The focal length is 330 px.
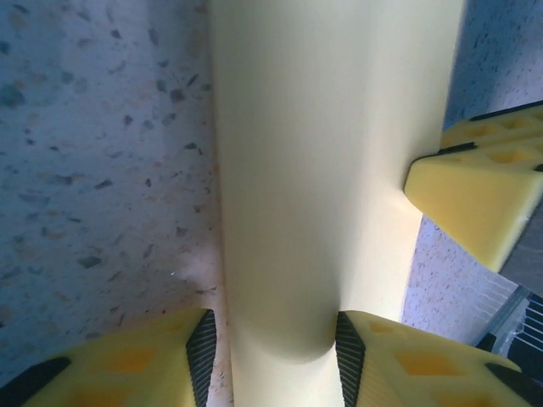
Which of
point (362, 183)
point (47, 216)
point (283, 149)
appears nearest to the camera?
point (47, 216)

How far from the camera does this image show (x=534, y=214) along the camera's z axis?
0.09 meters

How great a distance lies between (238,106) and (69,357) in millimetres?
63

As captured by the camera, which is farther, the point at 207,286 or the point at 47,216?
the point at 207,286

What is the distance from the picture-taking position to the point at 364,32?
0.09 metres

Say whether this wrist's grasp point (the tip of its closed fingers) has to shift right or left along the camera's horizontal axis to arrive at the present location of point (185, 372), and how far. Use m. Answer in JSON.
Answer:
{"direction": "left", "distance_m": 0.019}

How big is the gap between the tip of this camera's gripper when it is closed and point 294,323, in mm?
14

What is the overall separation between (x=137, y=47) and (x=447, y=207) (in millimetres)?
100

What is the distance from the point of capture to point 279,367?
111 millimetres

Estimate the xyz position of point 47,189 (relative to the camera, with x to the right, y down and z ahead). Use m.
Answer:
(-0.042, -0.003, 0.062)

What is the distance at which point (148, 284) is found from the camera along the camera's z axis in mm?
83

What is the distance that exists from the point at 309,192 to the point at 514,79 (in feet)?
0.59

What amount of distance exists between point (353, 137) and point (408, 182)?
0.116 feet

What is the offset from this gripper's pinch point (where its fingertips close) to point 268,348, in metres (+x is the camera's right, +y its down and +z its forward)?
(-0.002, 0.013, 0.014)

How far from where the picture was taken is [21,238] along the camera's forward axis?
6.2 cm

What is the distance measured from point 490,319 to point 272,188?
18.45 inches

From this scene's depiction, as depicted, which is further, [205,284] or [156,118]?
[205,284]

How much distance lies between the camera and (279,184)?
0.289ft

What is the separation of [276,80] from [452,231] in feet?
0.25

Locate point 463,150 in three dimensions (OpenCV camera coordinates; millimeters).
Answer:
(67, -18, 115)

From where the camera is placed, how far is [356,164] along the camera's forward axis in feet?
0.33

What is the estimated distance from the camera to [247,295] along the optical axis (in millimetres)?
99

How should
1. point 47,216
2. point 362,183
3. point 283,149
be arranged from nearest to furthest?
point 47,216 → point 283,149 → point 362,183

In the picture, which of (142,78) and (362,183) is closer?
(142,78)

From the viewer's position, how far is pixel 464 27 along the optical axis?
13.7 centimetres

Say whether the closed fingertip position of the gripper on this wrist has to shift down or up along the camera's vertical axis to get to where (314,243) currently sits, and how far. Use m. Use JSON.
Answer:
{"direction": "up", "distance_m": 0.022}

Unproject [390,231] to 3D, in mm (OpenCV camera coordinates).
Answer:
(46, 11, 128)
